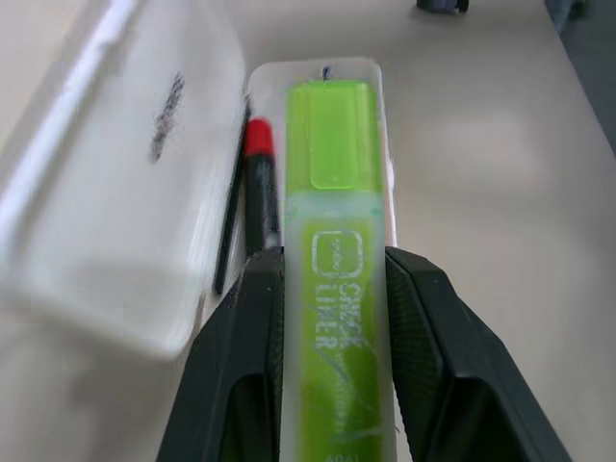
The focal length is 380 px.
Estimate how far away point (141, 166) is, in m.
0.152
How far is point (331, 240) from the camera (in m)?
0.086
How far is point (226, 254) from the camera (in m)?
0.194
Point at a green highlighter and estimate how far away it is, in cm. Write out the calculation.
Position in the image: (337, 385)
Edges: (285, 270), (384, 270)
Size in pixels = 384 − 285 = 99 px
Physical size ≈ 2.2 cm
Depth = focal length × physical size ÷ size in pixels = 380 × 2.2 ÷ 99 = 8.4 cm
